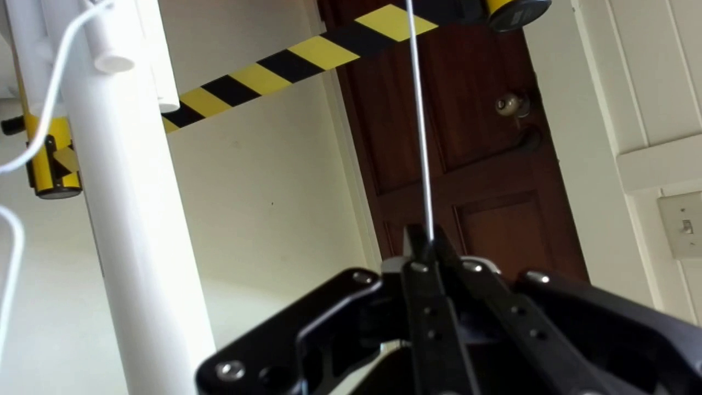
The front-to-back separation from the point at (523,182) back to the point at (275,221) is 0.5 m.
As far as I can tell, the point at (470,151) is 1.2 m from the camera.
The estimated depth of the point at (646,253) from the camera is 0.8 m.
The picture puts the point at (401,184) at a depth of 1.5 m.
Relative to the camera, the point at (244,187) sits at a depth of 1.5 m.
